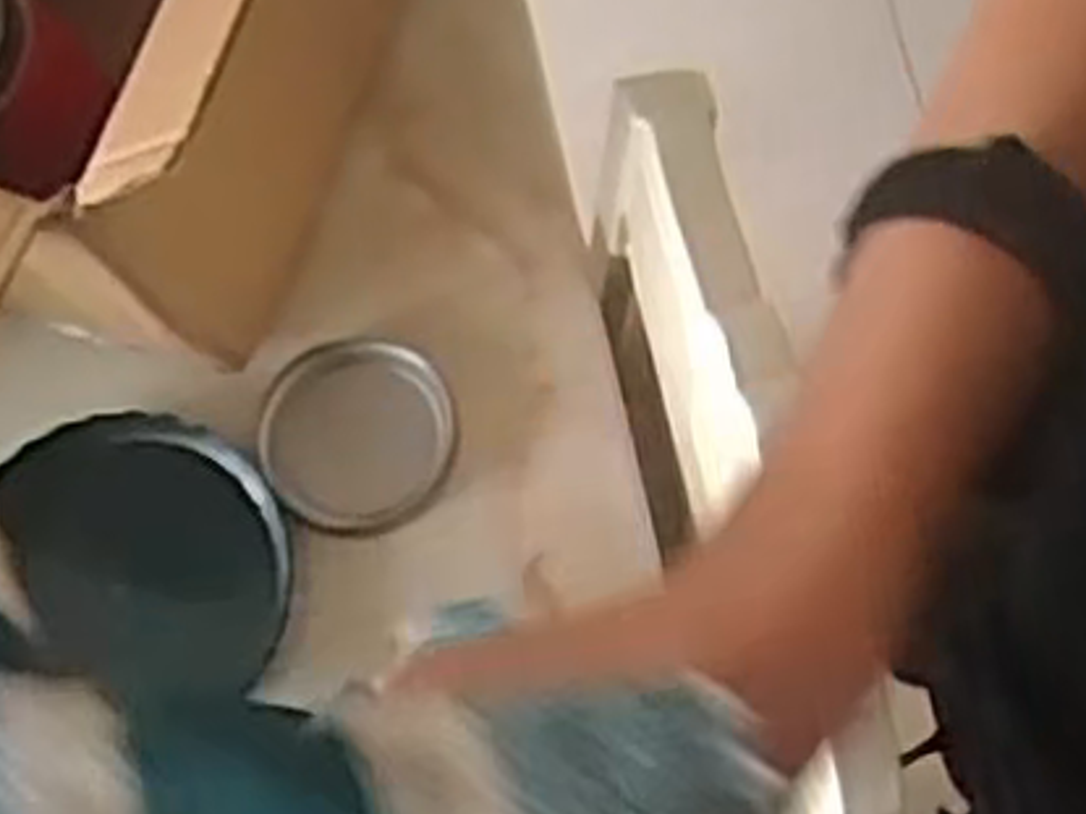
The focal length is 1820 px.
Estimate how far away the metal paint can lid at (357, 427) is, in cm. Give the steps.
Edge pixels: (254, 438), (461, 438)
Physical size ≈ 8.4 cm
Size in pixels = 461 - 254 = 207 px
Distance from the camera = focal length · physical size / size in pixels = 1820 · 8.4 / 207 = 73.9 cm
